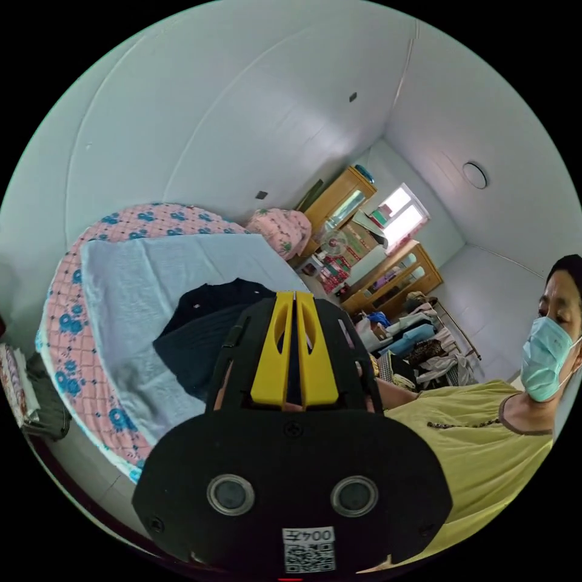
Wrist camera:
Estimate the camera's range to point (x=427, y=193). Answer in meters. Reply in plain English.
Along the camera's viewing axis, point (x=427, y=193) is 2.512 m out.
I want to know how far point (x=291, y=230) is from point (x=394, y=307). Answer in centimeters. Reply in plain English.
The 3D distance between point (x=291, y=230) and point (x=394, y=307) comes to 277.8 cm.
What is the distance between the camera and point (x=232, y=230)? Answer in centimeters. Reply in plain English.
In this image, the depth of point (x=232, y=230) is roughly 103.5 cm.
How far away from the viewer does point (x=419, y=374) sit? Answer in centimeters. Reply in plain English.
The distance from the camera to point (x=419, y=374) is 141.8 cm.
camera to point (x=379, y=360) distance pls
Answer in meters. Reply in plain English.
Looking through the camera, point (x=379, y=360) is about 1.533 m away.
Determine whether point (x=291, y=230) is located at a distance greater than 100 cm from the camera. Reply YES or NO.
YES
